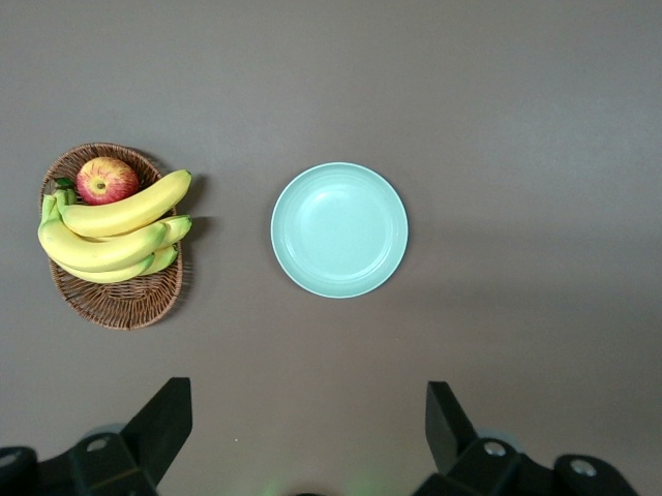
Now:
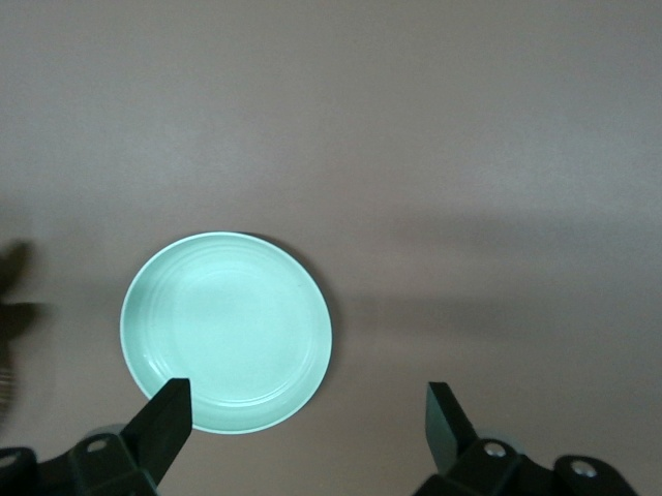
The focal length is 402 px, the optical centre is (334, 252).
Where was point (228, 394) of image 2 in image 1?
[336, 274]
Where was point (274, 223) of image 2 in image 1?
[368, 158]
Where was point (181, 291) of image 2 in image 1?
[306, 205]
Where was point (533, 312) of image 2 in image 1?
[540, 215]
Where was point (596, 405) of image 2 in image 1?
[585, 280]
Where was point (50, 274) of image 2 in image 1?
[219, 196]
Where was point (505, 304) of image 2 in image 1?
[521, 210]
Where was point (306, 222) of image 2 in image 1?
[389, 157]
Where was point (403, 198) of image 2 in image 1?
[453, 139]
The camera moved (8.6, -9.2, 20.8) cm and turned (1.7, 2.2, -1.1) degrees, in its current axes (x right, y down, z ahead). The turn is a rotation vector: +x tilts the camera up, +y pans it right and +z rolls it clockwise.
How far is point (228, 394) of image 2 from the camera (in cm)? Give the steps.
Same point in image 1: (336, 274)
Lens distortion: small
With the camera's turn undone = (336, 274) rotated by (-1.7, -2.2, 1.1) degrees = (320, 286)
Parallax in y = 286 − 394 = -108 px
Pixels from centre = 286 − 252 = 34 px
Depth = (focal length × move down − pixels from centre × move ahead) ÷ parallax = (402 × (-9.2) − 34 × 20.8) ÷ (-108) = (-3698.4 − 707.2) ÷ (-108) = -4405.6 ÷ (-108) = 40.8 cm
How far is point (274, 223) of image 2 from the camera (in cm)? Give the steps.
Same point in image 1: (368, 158)
Lens distortion: small
With the camera's turn undone = (368, 158) rotated by (-1.7, -2.2, 1.1) degrees = (354, 171)
Parallax in x = 354 − 274 = 80 px
Pixels from centre = 354 − 334 = 20 px
Depth = (focal length × move right − pixels from centre × move ahead) ÷ parallax = (402 × 8.6 − 20 × 20.8) ÷ 80 = (3457.2 − 416) ÷ 80 = 3041.2 ÷ 80 = 38.0 cm
